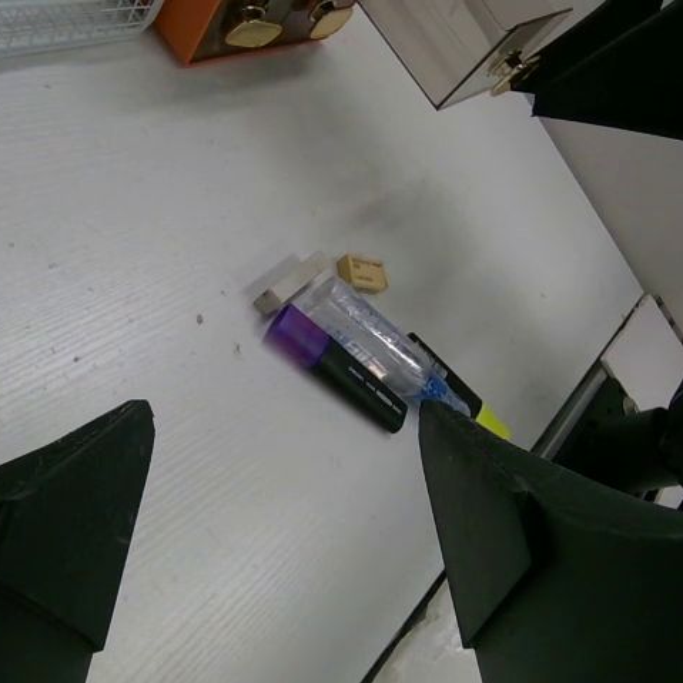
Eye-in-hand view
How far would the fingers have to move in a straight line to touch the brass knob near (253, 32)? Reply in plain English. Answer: Distance from the fingertips to the brass knob near (253, 32): 30.7 cm.
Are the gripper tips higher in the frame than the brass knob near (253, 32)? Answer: No.
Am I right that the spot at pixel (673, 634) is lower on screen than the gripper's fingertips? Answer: Yes.
